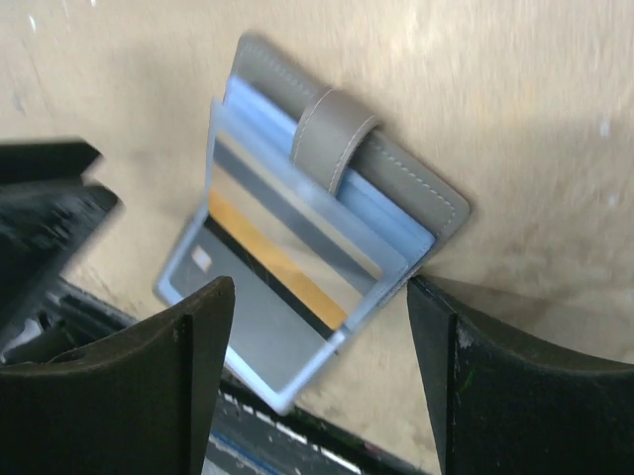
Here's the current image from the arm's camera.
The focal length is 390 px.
Question: Estimate depth: the point at (486, 455).
A: 38 mm
B: 81 mm
Answer: B

Question: how far is it the grey card at (248, 322) to the gold card at (267, 247)
A: 70 mm
B: 48 mm
C: 34 mm
Answer: B

Question: Quick one: depth of the gold card at (267, 247)?
A: 116 mm
B: 250 mm
C: 170 mm
Answer: C

Question: How far is the holder at (417, 183) from where the picture was taken?
A: 89 mm
B: 127 mm
Answer: B

